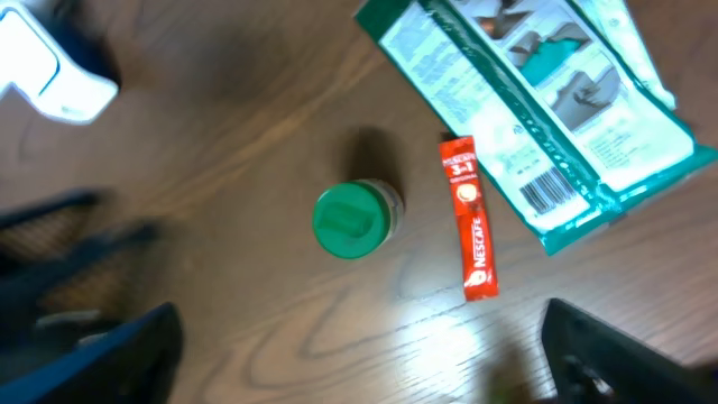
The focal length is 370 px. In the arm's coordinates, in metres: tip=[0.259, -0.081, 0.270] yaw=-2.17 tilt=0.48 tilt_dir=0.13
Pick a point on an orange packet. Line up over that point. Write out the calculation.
Orange packet: pixel (460, 162)
Going straight down, the gripper lands at: (450, 215)
Gap right in the picture ≈ 0.009 m
Gap up in the picture ≈ 0.053 m
Picture right, in the arm's axes = (cos(yaw), sin(yaw)) = (cos(-2.17), sin(-2.17)) = (-0.564, -0.826)
Picture up, in the arm's axes = (-sin(yaw), cos(yaw)) = (0.826, -0.564)
Move = gap right · picture right + gap up · picture up = 0.009 · (-0.564, -0.826) + 0.053 · (0.826, -0.564) = (0.039, -0.037) m
New position = tip + move = (0.259, -0.081) + (0.039, -0.037) = (0.298, -0.118) m
Length of the move = √(0.039² + (-0.037)²) = 0.054 m
Lined up already (within 0.02 m)? 0.054 ≥ 0.02, so no
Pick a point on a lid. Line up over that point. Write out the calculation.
Lid: pixel (352, 217)
Going straight down, the gripper lands at: (450, 215)
Gap right in the picture ≈ -0.073 m
Gap up in the picture ≈ 0.004 m
Picture right, in the arm's axes = (cos(yaw), sin(yaw)) = (cos(-2.17), sin(-2.17)) = (-0.564, -0.826)
Picture up, in the arm's axes = (-sin(yaw), cos(yaw)) = (0.826, -0.564)
Move = gap right · picture right + gap up · picture up = -0.073 · (-0.564, -0.826) + 0.004 · (0.826, -0.564) = (0.044, 0.058) m
New position = tip + move = (0.259, -0.081) + (0.044, 0.058) = (0.303, -0.023) m
Length of the move = √(0.044² + 0.058²) = 0.073 m
Lined up already (within 0.02 m)? 0.073 ≥ 0.02, so no
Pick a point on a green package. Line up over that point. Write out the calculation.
Green package: pixel (512, 65)
Going straight down, the gripper lands at: (450, 215)
Gap right in the picture ≈ 0.050 m
Gap up in the picture ≈ 0.133 m
Picture right, in the arm's axes = (cos(yaw), sin(yaw)) = (cos(-2.17), sin(-2.17)) = (-0.564, -0.826)
Picture up, in the arm's axes = (-sin(yaw), cos(yaw)) = (0.826, -0.564)
Move = gap right · picture right + gap up · picture up = 0.050 · (-0.564, -0.826) + 0.133 · (0.826, -0.564) = (0.082, -0.116) m
New position = tip + move = (0.259, -0.081) + (0.082, -0.116) = (0.341, -0.197) m
Length of the move = √(0.082² + (-0.116)²) = 0.142 m
Lined up already (within 0.02 m)? 0.142 ≥ 0.02, so no
